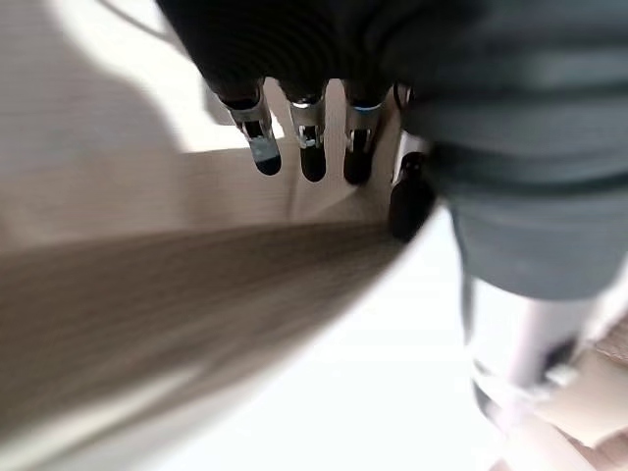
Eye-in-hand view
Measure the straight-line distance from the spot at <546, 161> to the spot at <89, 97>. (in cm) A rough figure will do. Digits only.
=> 20
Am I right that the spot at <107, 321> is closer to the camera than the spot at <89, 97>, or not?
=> Yes.
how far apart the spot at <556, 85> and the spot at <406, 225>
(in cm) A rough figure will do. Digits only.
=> 6
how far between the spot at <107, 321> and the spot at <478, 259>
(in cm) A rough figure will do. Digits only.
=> 12
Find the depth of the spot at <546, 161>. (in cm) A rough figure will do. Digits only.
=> 7
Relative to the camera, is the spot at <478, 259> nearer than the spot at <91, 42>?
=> Yes.
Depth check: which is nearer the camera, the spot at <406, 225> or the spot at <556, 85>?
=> spot at <556, 85>
